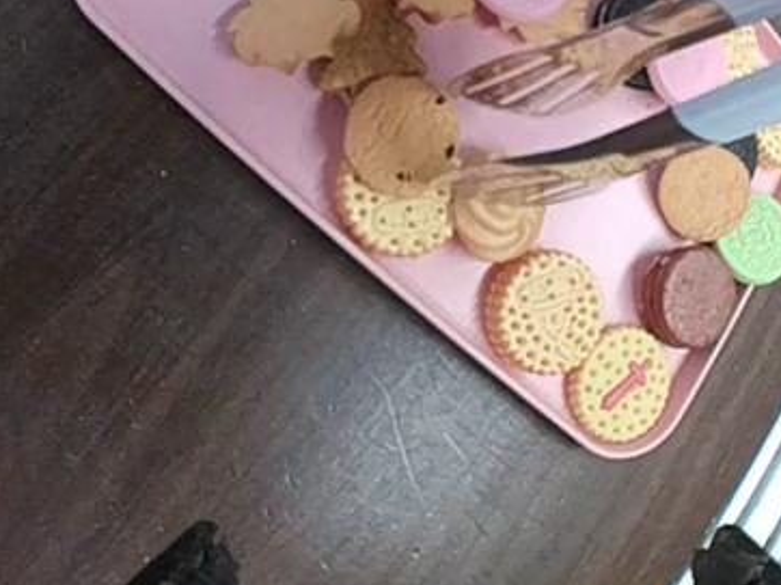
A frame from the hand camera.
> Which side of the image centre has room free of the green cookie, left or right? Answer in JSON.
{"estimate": "left"}
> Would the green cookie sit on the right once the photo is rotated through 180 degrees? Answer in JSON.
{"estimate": "no"}
